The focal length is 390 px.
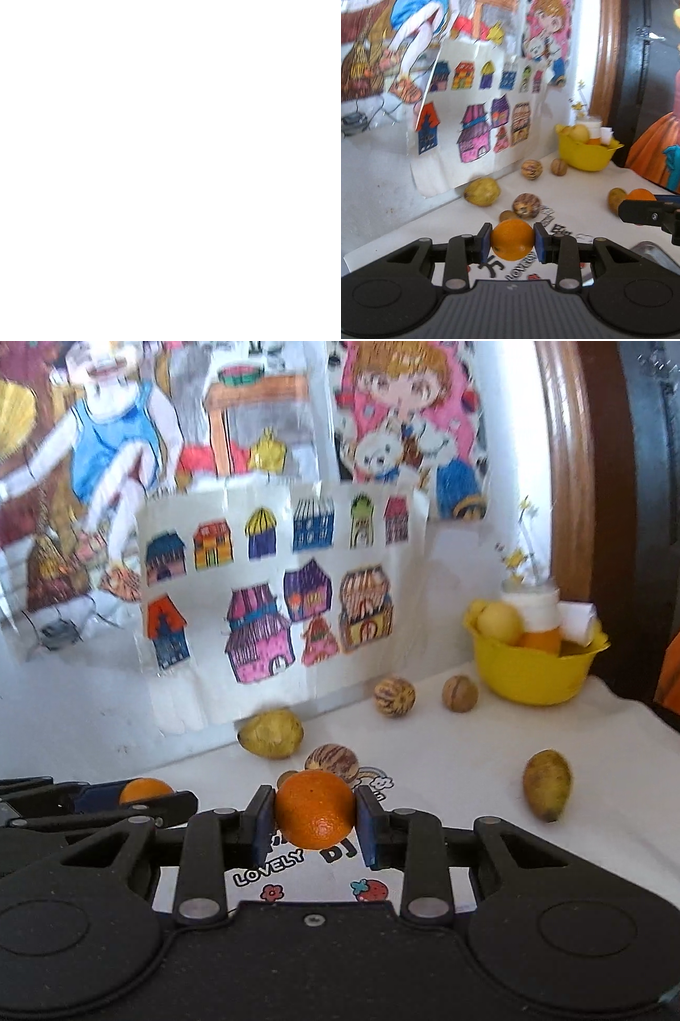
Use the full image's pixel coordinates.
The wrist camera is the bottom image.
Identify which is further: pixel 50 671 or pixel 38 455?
pixel 50 671

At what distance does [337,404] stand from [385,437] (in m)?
0.074

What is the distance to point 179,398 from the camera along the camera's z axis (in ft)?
0.957

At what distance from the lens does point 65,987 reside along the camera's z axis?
28 mm

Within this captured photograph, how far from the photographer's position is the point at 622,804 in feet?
1.048

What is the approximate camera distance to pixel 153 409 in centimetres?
28.4

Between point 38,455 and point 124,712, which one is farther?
point 124,712

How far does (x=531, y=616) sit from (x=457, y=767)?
0.708ft

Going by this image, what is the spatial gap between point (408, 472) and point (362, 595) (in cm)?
17.6

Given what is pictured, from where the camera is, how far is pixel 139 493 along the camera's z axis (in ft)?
1.031

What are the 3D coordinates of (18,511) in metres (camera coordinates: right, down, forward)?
(-0.300, -0.169, 0.252)

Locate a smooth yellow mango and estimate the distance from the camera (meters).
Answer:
[547,784], 0.315 meters

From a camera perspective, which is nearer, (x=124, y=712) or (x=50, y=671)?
(x=50, y=671)

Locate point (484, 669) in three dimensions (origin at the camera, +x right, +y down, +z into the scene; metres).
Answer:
(0.198, -0.018, 0.514)

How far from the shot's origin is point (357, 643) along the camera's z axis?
49.4cm

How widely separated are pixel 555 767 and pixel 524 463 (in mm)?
480

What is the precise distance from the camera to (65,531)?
0.290 metres

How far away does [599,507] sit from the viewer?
45.5 cm
